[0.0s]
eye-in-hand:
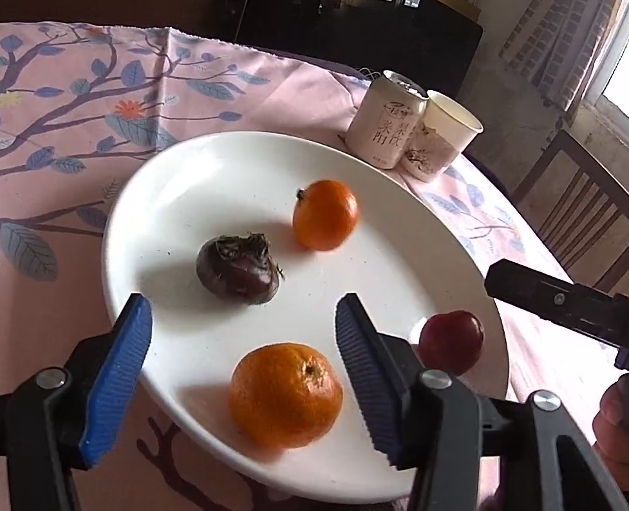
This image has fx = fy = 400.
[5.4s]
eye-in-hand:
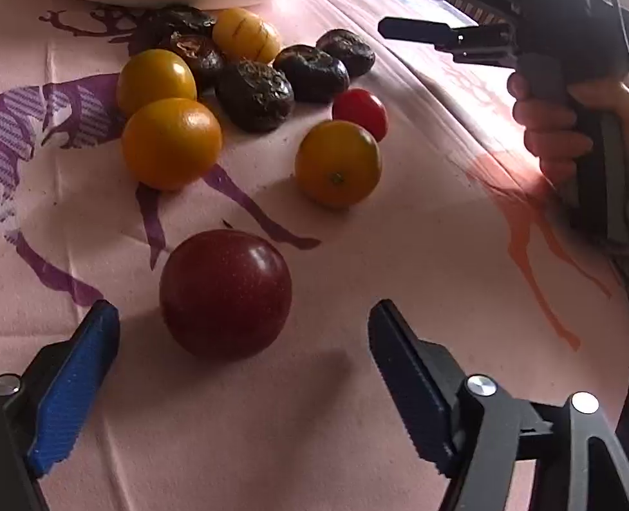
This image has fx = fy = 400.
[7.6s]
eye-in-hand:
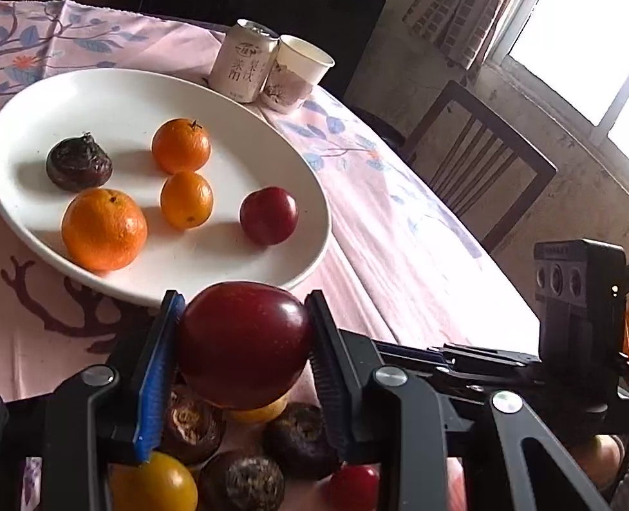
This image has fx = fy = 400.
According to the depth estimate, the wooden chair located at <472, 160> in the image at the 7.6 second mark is 37 inches from the camera.
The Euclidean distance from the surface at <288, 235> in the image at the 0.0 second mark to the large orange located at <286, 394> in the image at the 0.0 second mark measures 6 inches.
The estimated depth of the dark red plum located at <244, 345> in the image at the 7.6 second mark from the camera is 4 inches.
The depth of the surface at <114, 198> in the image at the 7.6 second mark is 7 inches.
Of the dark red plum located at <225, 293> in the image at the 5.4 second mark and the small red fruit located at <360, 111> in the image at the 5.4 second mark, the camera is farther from the small red fruit.
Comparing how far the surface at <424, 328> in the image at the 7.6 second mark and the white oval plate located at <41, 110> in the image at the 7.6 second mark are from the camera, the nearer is the white oval plate located at <41, 110> in the image at the 7.6 second mark.
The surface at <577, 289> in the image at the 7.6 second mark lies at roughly 7 inches from the camera.
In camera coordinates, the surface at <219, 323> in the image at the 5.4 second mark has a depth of 4 inches.
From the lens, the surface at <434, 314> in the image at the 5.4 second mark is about 6 inches away.
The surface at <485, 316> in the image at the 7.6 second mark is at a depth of 15 inches.
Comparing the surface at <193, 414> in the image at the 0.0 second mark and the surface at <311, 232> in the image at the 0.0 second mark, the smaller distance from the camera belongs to the surface at <193, 414> in the image at the 0.0 second mark.
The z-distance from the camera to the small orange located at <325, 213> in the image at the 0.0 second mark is 10 inches.
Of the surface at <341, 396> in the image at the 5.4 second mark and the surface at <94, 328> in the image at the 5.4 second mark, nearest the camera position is the surface at <94, 328> in the image at the 5.4 second mark.
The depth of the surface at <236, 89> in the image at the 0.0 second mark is 15 inches.
